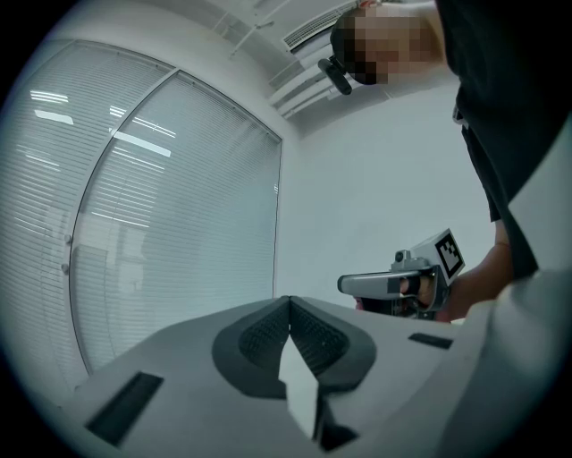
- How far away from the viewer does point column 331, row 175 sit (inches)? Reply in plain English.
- In this image, the depth of point column 331, row 175 is roughly 43.3 in.
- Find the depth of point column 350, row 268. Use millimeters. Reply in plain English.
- Point column 350, row 268 is at a depth of 831 mm.
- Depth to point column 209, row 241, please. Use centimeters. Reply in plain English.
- The distance between the lens and point column 209, row 241 is 65.3 cm.
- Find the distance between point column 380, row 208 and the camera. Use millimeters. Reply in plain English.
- In camera coordinates, point column 380, row 208 has a depth of 800 mm.
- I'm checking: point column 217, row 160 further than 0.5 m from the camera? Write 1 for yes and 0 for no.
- 1
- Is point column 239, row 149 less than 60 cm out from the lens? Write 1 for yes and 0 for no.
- 0
